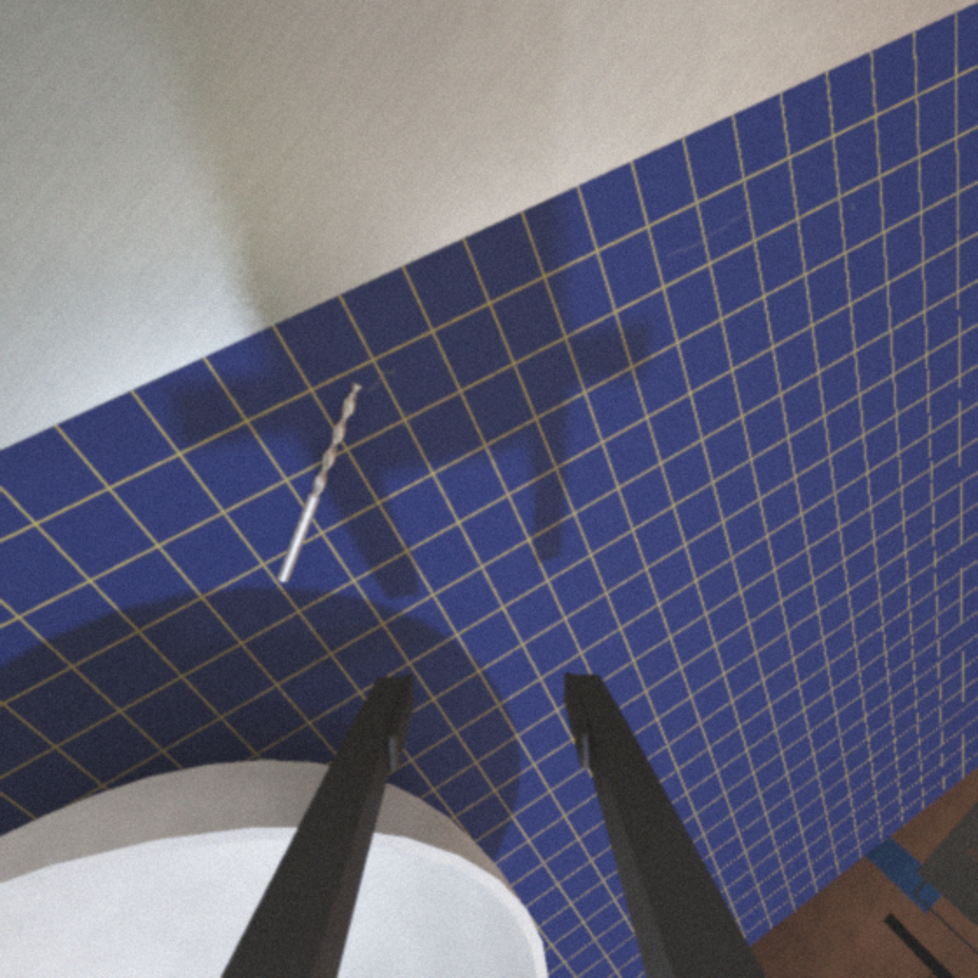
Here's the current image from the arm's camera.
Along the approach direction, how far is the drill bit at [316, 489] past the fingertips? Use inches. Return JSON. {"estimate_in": 0.7}
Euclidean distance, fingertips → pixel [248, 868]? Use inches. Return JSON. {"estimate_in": 4.4}
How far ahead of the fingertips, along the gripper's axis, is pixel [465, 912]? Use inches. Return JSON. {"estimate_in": 0.7}
